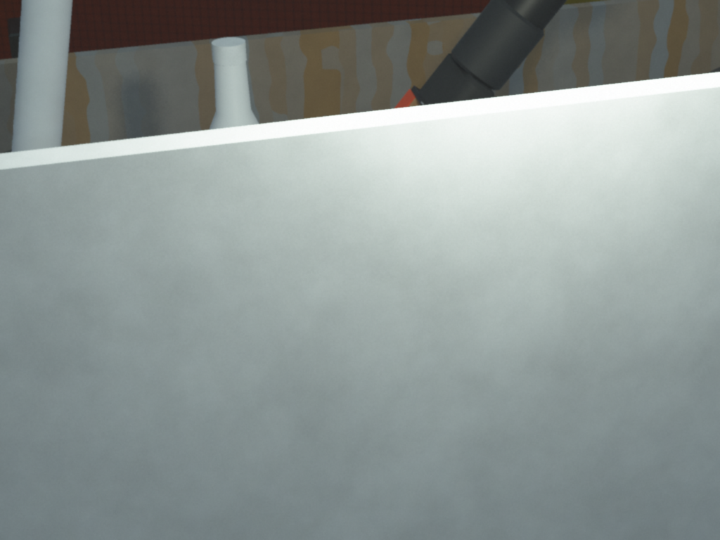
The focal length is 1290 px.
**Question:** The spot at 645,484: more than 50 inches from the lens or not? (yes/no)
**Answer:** no

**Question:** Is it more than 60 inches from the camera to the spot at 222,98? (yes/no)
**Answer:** no

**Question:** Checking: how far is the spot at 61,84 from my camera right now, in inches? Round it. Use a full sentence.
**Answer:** Along the camera's viewing axis, the spot at 61,84 is 53 inches out.

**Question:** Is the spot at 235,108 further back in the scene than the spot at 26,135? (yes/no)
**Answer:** no

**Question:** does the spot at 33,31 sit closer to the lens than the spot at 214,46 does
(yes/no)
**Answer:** no

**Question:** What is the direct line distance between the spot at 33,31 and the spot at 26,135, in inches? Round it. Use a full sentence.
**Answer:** The Euclidean distance from the spot at 33,31 to the spot at 26,135 measures 4 inches.

